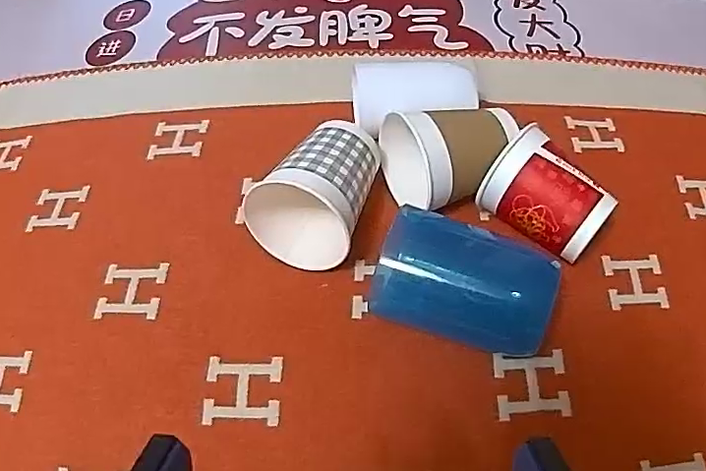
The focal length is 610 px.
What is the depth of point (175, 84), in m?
0.535
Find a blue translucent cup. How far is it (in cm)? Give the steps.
Location: (471, 286)
Opposite edges: (379, 256), (552, 311)
Size in the image = sqrt((552 - 379)^2 + (311 - 256)^2) = 182 px
Physical size ≈ 10.6 cm
Distance = focal length * physical size / size in the image = 610 * 10.6 / 182 = 35.5 cm
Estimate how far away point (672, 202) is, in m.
0.445
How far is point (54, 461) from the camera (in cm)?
33.6
